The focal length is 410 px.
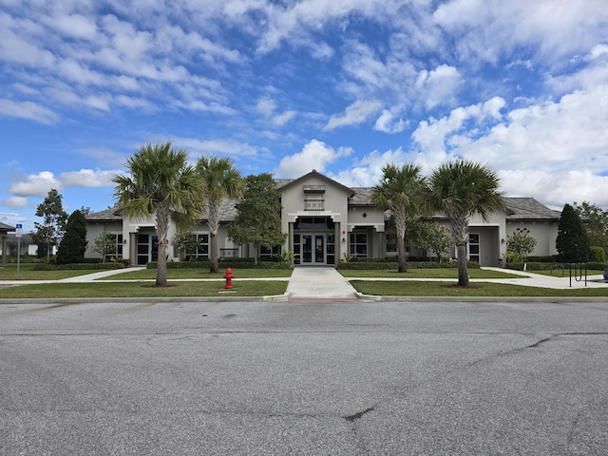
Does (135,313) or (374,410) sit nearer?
(374,410)

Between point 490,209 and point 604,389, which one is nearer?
point 604,389

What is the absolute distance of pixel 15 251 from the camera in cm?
5850

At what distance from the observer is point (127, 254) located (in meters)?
29.8

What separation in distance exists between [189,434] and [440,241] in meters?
25.9

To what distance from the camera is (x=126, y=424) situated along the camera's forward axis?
3.72 metres

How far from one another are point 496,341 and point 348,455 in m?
4.91

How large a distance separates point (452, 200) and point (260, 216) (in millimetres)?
13107

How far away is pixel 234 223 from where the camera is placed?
26859mm

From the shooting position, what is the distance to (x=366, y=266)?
26.2 m

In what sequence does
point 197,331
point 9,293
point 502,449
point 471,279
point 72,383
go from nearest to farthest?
point 502,449 < point 72,383 < point 197,331 < point 9,293 < point 471,279

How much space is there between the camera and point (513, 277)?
67.8ft

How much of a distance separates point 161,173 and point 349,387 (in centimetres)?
1334

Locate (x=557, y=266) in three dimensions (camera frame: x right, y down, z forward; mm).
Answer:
(15688, 2384, 25375)

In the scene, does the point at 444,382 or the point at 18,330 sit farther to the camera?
the point at 18,330

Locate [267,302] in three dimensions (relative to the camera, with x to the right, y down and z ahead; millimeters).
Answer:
(-1105, 2254, 12375)

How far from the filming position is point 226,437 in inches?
136

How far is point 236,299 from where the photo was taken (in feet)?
41.1

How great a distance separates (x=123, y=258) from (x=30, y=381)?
2648 centimetres

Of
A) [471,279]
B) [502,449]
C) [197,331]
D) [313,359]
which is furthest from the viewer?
[471,279]

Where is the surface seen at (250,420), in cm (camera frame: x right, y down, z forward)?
(-50, 178, 380)

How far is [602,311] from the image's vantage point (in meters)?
10.7

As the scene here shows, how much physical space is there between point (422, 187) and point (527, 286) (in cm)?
556
